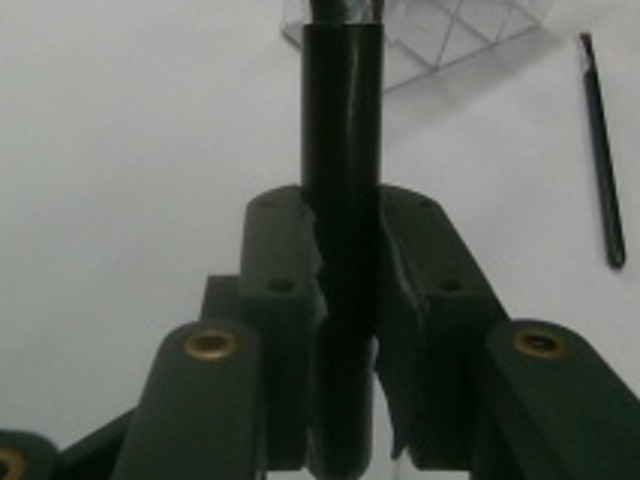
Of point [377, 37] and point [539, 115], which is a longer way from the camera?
Point [539, 115].
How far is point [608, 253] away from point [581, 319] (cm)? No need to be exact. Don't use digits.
Three centimetres.
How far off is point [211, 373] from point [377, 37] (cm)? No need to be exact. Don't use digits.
Four centimetres.
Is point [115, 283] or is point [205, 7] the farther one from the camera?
Point [205, 7].
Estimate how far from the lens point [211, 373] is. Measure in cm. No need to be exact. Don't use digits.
Six centimetres.
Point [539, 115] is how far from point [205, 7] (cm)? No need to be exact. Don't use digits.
Fifteen centimetres.
